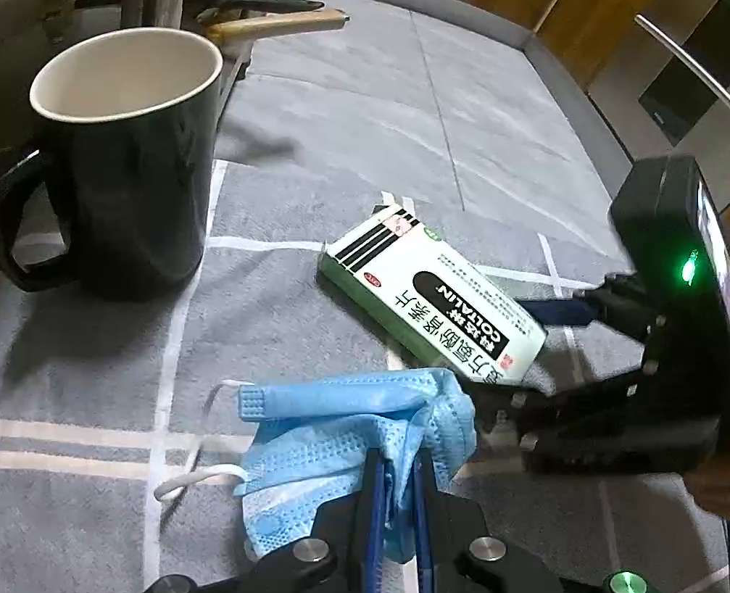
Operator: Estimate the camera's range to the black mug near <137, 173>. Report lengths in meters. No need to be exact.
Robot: Close to 0.15 meters.
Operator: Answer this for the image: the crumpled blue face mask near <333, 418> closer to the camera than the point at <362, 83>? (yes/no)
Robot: yes
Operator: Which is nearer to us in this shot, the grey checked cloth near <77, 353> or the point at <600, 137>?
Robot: The grey checked cloth near <77, 353> is the nearer one.
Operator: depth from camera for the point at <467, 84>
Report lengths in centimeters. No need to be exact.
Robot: The point at <467, 84> sits about 104 centimeters away.
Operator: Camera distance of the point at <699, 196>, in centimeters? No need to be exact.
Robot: It's 12 centimeters away.
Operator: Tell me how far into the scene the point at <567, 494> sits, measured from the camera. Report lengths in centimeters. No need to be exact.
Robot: 22 centimeters, roughly.
